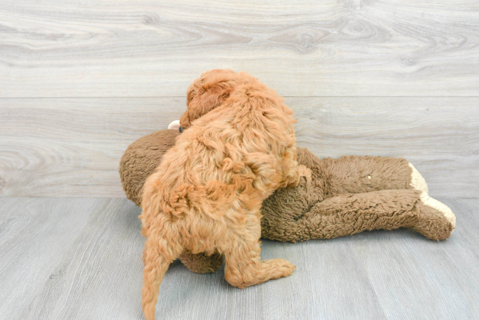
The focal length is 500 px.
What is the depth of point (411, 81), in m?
0.817
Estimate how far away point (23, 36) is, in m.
0.829
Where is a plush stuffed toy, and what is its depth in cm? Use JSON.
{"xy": [317, 196], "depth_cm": 76.2}
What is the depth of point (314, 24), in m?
0.794
